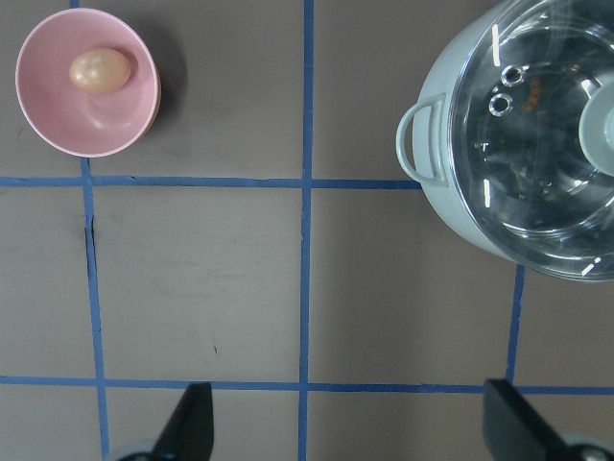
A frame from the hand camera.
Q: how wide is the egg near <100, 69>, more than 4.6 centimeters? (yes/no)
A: yes
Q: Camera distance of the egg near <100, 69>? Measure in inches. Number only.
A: 17.2
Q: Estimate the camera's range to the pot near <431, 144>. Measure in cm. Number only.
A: 36.2
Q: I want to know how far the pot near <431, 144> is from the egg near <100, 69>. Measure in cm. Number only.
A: 32.7
